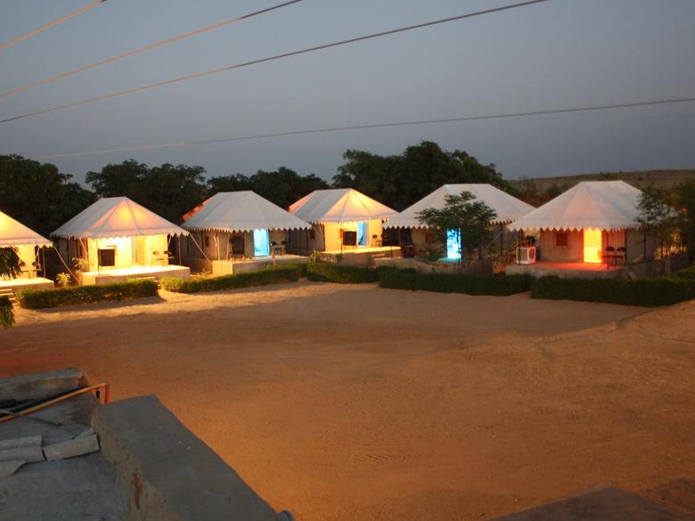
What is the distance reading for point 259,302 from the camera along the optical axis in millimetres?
19581

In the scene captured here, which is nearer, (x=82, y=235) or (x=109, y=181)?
(x=82, y=235)

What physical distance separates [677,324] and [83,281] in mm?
18824

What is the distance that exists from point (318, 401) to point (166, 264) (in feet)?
62.6

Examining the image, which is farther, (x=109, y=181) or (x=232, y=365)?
(x=109, y=181)

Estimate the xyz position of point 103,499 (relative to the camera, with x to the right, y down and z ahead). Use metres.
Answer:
(-1.33, 1.30, 3.62)

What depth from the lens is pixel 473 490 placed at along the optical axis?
246 inches

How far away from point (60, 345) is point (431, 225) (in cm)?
1458

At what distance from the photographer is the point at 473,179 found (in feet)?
128

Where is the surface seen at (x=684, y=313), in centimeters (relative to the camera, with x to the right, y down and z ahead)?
(763, 121, 1577)

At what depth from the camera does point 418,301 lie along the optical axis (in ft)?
63.1

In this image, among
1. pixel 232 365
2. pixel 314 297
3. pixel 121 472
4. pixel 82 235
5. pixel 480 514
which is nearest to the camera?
pixel 121 472

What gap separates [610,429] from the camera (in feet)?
25.9

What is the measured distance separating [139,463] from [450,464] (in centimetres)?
425

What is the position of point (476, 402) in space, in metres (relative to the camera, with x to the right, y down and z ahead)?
(1.69, 1.88, 9.02)

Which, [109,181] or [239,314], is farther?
[109,181]

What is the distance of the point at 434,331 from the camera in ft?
47.4

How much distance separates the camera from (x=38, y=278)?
78.9 feet

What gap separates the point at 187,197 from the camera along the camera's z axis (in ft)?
110

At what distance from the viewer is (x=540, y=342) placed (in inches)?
509

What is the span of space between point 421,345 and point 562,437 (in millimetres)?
5403

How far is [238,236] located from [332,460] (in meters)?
22.2

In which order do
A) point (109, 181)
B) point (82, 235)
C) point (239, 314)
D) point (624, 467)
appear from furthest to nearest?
point (109, 181), point (82, 235), point (239, 314), point (624, 467)
